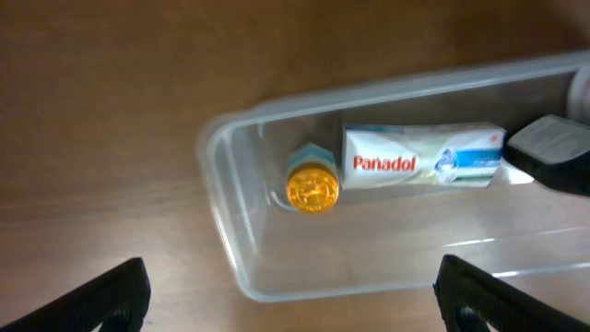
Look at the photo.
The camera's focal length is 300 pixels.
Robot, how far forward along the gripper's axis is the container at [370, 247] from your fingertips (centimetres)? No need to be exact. approximately 17 cm
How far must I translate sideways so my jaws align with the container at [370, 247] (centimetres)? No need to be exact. right by 8 cm
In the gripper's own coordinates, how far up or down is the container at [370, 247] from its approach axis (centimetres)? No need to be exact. down by 14 cm
